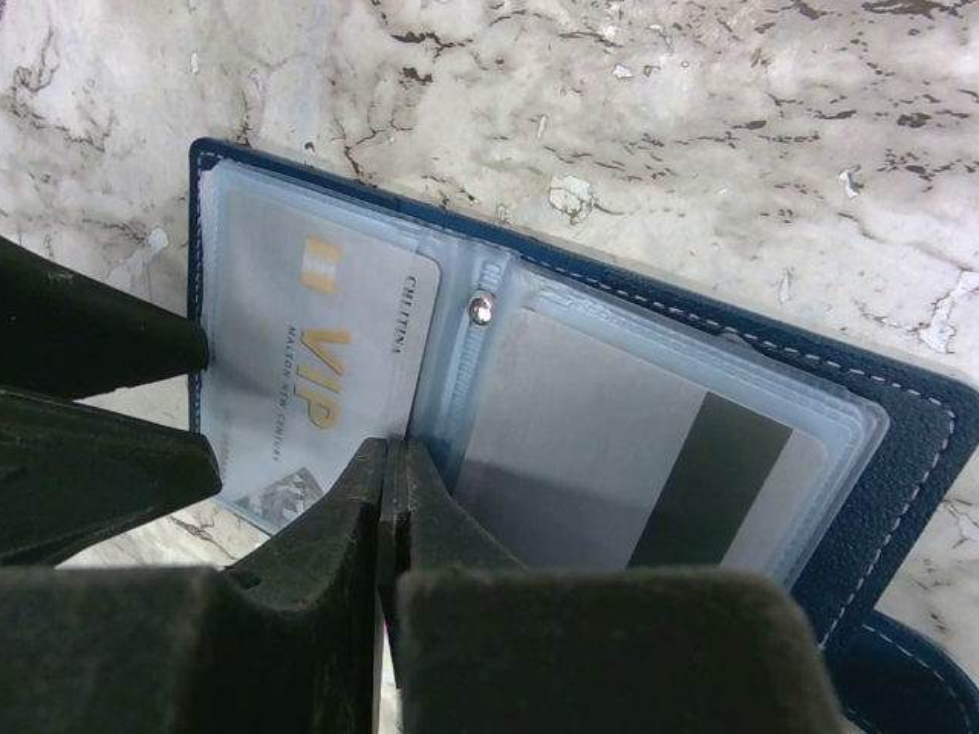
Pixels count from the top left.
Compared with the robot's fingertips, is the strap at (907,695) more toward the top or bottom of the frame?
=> bottom
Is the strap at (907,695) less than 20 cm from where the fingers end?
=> yep
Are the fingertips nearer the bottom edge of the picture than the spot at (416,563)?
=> nope
